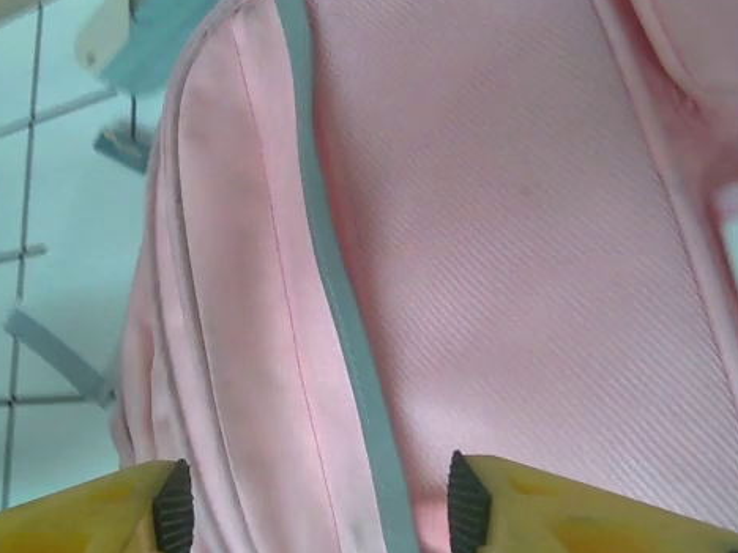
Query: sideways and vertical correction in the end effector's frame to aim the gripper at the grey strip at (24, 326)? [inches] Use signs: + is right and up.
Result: -7.3, -5.7
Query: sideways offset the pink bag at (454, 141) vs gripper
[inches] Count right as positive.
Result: 2.0
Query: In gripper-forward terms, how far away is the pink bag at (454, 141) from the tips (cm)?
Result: 14.6
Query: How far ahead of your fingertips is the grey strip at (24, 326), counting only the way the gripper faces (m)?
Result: 0.273
